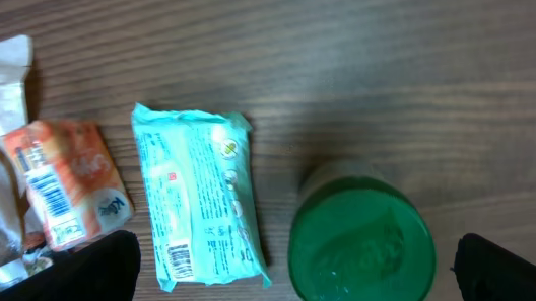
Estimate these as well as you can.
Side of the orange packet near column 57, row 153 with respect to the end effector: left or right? Left for the orange packet near column 57, row 153.
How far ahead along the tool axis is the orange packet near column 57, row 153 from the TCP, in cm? 9.3 cm more.
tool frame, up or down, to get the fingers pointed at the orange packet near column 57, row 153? Move down.
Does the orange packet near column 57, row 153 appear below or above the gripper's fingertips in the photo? The orange packet near column 57, row 153 appears above the gripper's fingertips in the photo.
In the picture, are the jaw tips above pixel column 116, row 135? No.
